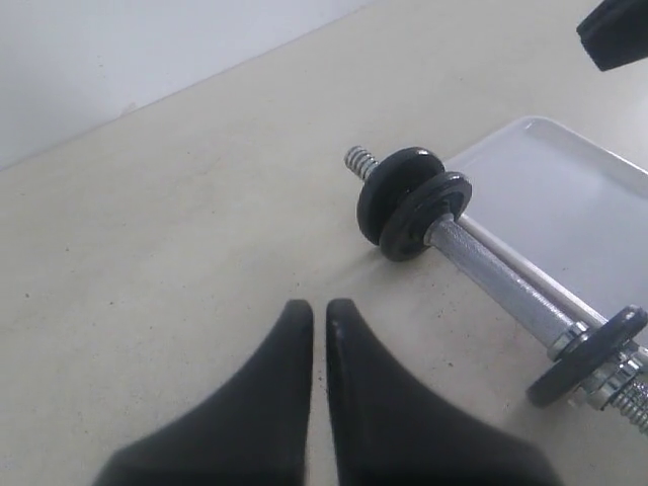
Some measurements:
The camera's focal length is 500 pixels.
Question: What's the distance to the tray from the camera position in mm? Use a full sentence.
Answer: The distance between the camera and the tray comes out to 466 mm.

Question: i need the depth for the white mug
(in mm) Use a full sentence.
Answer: I don't see a white mug.

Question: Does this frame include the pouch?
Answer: no

